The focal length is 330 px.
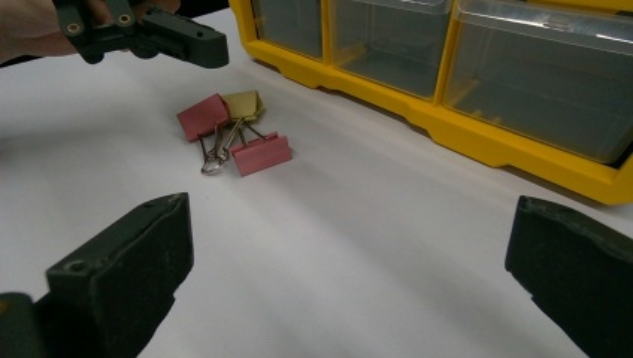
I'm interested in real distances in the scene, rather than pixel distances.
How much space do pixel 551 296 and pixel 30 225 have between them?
29.5 cm

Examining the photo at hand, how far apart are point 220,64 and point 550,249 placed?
0.16 m

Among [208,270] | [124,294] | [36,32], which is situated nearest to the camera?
[124,294]

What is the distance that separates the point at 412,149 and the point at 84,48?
21.7 centimetres

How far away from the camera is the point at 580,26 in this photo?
162 millimetres

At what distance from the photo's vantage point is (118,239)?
6.6cm

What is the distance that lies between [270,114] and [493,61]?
189mm

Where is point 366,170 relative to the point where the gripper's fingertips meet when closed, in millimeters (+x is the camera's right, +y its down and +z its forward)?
(29, -13, 130)

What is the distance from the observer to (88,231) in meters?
0.22

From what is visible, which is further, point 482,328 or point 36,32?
point 36,32

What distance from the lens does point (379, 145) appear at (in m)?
0.26

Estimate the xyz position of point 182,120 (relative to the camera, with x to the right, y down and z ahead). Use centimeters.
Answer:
(-11.4, -5.1, 27.8)

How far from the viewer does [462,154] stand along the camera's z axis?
0.813ft

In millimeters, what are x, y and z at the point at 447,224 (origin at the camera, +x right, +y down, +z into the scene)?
(81, 28, 200)

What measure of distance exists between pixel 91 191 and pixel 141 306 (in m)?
0.22

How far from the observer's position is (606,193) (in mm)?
190

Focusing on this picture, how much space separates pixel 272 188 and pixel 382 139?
10.1cm

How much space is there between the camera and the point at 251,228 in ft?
0.69

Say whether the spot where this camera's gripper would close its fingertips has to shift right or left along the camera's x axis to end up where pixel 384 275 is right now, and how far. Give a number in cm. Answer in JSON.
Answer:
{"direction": "right", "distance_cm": 2.9}

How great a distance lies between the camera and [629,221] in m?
0.19

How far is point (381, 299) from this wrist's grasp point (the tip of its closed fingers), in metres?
0.08

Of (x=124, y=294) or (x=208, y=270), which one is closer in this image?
(x=124, y=294)

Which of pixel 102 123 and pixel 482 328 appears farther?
pixel 102 123

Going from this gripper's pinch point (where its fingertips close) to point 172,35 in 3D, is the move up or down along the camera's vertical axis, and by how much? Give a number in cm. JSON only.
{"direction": "up", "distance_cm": 7.8}

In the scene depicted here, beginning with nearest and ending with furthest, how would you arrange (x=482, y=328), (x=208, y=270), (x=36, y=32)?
(x=482, y=328)
(x=208, y=270)
(x=36, y=32)

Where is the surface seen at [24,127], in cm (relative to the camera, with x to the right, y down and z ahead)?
(-29.3, -5.2, 32.5)

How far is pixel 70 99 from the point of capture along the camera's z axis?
14.41 inches
